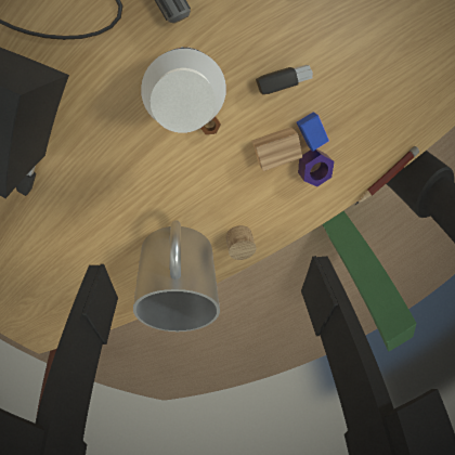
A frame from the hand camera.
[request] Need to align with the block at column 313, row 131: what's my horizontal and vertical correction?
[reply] Adjust 100 millimeters right and 14 millimeters up.
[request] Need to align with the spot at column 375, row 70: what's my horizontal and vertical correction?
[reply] Adjust 169 millimeters right and 80 millimeters up.
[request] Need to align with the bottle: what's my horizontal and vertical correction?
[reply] Adjust 10 millimeters left and 60 millimeters up.
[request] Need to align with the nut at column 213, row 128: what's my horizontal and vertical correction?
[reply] Adjust 9 millimeters right and 13 millimeters up.
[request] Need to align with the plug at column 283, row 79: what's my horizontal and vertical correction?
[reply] Adjust 64 millimeters right and 59 millimeters up.
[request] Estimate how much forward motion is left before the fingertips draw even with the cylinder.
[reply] About 143 millimeters, forward only.
